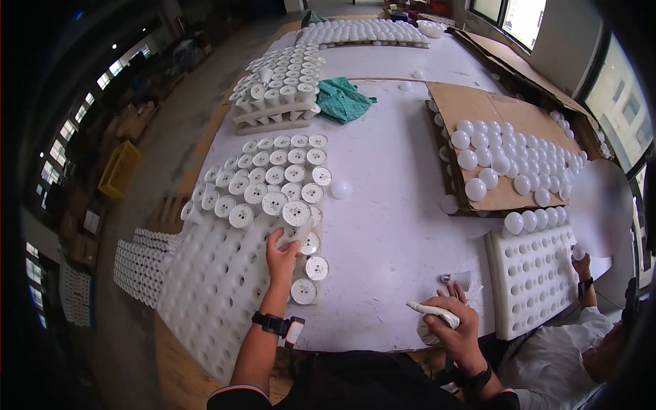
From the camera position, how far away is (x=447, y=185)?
67.7 cm

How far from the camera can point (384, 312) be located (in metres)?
0.534

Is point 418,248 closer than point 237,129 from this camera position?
Yes

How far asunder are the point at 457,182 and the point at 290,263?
550 mm

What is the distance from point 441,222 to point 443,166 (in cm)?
22.3

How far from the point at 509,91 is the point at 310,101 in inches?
56.31

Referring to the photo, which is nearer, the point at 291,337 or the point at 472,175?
the point at 291,337

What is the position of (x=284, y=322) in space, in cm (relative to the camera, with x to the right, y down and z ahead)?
(-11.1, 23.4, 36.0)

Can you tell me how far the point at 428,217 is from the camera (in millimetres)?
642

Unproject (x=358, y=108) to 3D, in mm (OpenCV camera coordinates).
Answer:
(79, -418, 849)

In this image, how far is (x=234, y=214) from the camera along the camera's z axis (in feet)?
1.606

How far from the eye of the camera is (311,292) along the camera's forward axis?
494 millimetres

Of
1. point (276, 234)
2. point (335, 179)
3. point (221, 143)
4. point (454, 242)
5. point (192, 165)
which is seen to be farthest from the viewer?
point (192, 165)

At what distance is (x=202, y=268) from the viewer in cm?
49.8

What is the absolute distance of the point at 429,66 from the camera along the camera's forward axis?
1140mm

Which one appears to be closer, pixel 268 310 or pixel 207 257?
pixel 268 310

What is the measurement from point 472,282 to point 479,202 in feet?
0.839

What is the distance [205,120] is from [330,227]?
2.531m

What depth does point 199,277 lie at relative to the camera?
1.595 feet

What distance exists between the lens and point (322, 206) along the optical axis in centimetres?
69.7

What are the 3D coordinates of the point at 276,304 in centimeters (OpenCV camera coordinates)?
(-12.3, 19.4, 36.6)

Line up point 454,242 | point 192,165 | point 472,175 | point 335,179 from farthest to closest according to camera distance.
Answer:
point 192,165
point 335,179
point 454,242
point 472,175

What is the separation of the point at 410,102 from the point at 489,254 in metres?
0.757
